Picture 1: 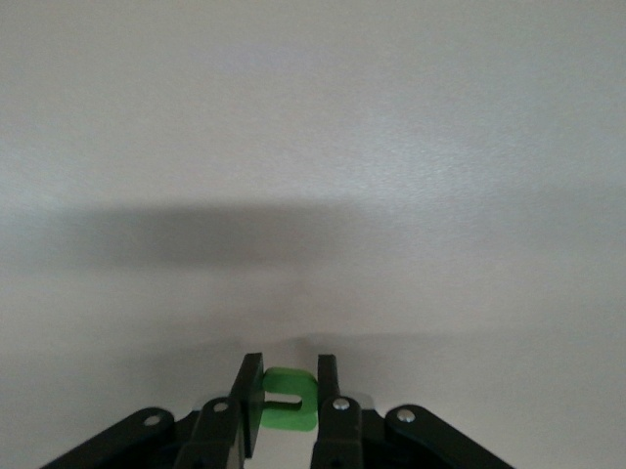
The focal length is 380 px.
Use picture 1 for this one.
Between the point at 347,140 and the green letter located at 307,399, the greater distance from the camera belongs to the point at 347,140.
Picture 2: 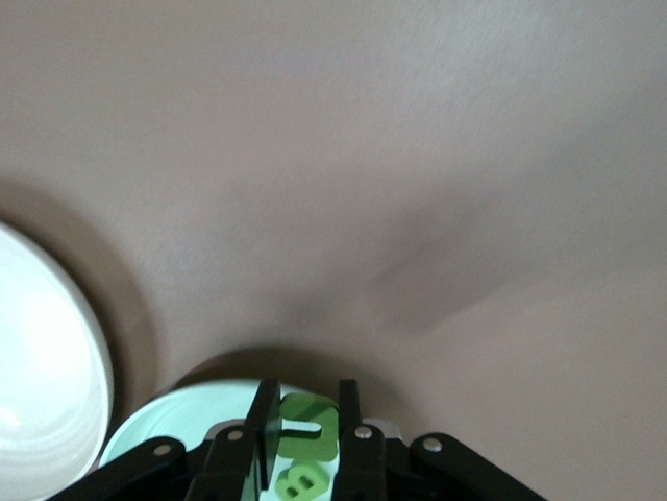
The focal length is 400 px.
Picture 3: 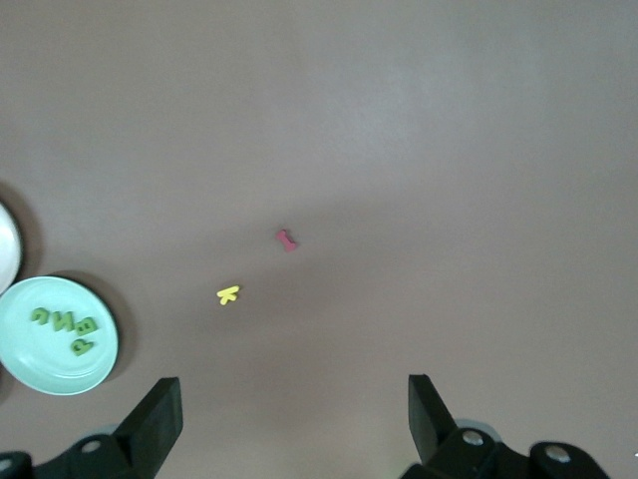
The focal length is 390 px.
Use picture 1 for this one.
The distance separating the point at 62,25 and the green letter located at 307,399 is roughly 196 mm.
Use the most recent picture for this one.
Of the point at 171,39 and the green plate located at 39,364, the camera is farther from the green plate located at 39,364.
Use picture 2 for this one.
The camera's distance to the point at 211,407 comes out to 239 mm.
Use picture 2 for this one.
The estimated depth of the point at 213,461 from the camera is 102 mm.
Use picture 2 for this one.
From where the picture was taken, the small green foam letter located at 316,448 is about 148 mm away.
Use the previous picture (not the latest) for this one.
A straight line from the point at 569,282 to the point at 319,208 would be 132 mm long.
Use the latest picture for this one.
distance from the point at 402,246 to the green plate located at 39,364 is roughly 612 mm
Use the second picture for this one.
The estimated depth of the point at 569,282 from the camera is 201 mm.
